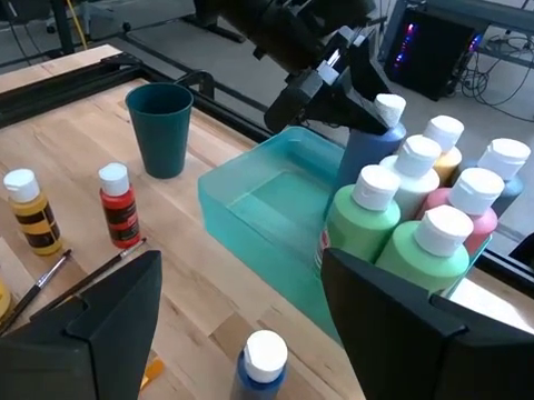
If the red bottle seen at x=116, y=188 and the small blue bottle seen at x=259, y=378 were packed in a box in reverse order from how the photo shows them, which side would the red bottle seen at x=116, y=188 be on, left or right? right
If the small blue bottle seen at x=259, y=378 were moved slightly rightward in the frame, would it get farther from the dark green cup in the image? yes
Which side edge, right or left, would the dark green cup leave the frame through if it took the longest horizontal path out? right
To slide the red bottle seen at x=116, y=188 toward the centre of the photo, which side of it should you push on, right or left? left
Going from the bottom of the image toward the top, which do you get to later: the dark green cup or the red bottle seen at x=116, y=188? the dark green cup
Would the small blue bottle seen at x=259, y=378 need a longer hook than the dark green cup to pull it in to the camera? no
